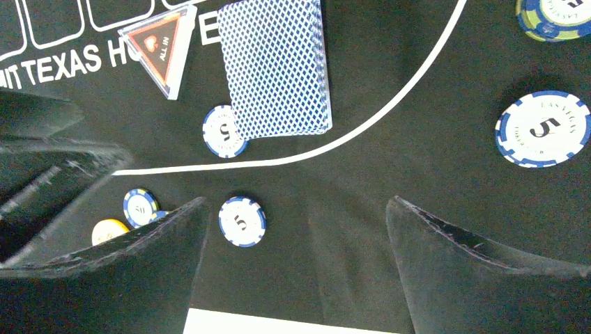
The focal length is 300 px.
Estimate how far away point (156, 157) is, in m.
0.260
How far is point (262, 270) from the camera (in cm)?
24.5
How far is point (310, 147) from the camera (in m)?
0.214
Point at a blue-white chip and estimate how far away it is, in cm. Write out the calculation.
Pixel: (242, 220)
Endpoints: (242, 197), (242, 246)
Span in pixels = 246 - 197 = 49 px
Real span ≈ 4.0 cm
Distance from the camera = focal length × real span / span in pixels = 300 × 4.0 / 49 = 24.5 cm
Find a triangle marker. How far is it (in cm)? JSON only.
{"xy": [157, 38], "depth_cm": 22.9}
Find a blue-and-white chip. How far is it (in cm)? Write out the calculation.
Pixel: (542, 129)
Endpoints: (543, 91), (543, 167)
Span in pixels = 167 - 91 = 76 px
Real span ≈ 4.1 cm
Distance from the camera = focal length × real span / span in pixels = 300 × 4.1 / 76 = 16.2 cm
